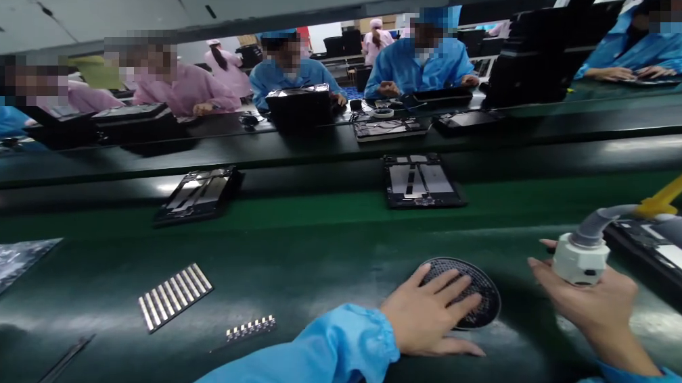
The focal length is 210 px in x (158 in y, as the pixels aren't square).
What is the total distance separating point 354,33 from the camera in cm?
295.1

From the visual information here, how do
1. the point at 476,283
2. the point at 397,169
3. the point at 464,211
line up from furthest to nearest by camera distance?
the point at 397,169, the point at 464,211, the point at 476,283

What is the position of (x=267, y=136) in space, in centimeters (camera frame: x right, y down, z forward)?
(-36.2, -36.9, 104.3)

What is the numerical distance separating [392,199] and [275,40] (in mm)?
953

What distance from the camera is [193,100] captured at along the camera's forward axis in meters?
1.190

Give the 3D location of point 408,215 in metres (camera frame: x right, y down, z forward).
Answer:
(0.146, 0.066, 0.450)

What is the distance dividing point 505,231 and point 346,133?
73.7 cm

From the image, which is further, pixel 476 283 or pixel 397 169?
pixel 397 169

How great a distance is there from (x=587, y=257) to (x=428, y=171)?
0.373 metres

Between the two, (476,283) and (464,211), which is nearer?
(476,283)

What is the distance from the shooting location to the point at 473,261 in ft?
1.167

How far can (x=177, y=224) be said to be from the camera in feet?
1.703

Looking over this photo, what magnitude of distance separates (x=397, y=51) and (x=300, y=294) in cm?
133.4

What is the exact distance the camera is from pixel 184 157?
2.904 ft

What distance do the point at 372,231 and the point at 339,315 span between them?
0.671 ft

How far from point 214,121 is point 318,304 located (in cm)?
147.5

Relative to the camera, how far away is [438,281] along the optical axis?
313 millimetres

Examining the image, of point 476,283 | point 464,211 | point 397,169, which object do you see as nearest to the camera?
point 476,283

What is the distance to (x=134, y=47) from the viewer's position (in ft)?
3.169

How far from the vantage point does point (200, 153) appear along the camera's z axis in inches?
37.00

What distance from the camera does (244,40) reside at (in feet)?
13.553

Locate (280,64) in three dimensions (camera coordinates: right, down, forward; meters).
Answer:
(-0.275, -0.781, 0.928)
